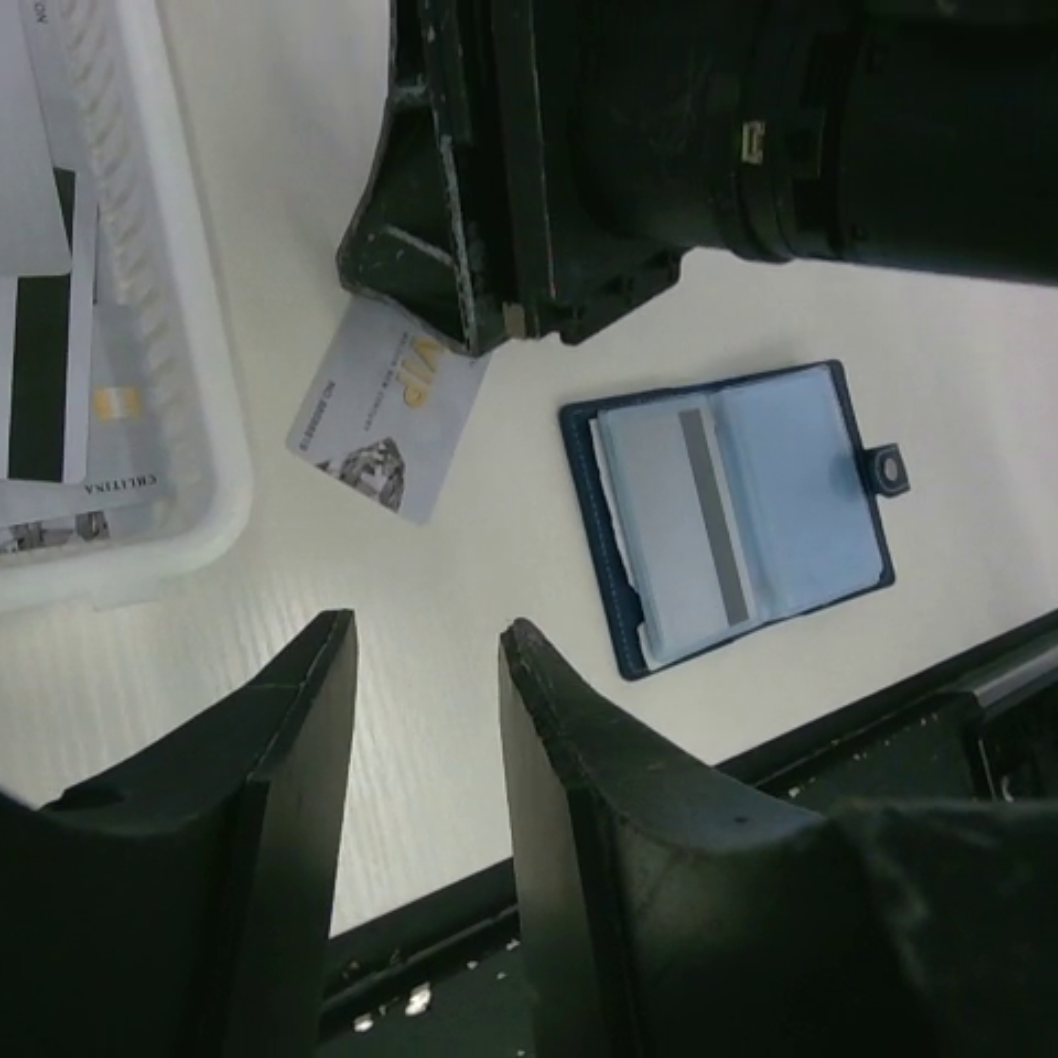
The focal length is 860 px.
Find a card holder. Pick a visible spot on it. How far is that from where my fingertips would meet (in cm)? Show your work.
Where the fingertips would meet: pixel (422, 641), depth ~ 14.9 cm
Card holder: pixel (726, 494), depth ~ 33.9 cm
Forward = object depth - fingertip depth = 33.9 - 14.9 = 19.0 cm
Right of the fingertips ~ 12.1 cm
Down from the fingertips ~ -3.3 cm
Total distance = sqrt(forward**2 + right**2 + down**2) = sqrt(19.0**2 + 12.1**2 + (-3.3)**2) = 22.8 cm
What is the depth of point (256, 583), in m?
0.249
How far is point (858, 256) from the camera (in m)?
0.156
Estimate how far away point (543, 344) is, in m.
0.315
